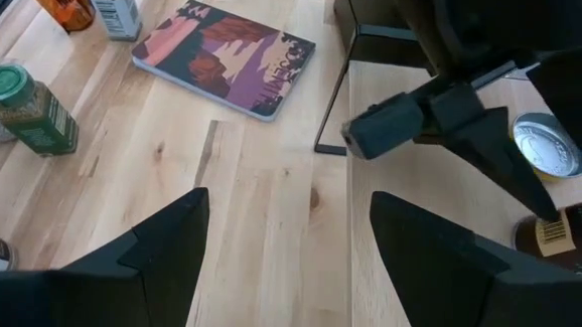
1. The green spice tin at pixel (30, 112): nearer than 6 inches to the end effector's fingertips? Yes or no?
no
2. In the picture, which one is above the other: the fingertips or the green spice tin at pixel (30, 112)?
the green spice tin at pixel (30, 112)
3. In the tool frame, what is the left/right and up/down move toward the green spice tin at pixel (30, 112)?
9.3 inches to the left, 0.8 inches down
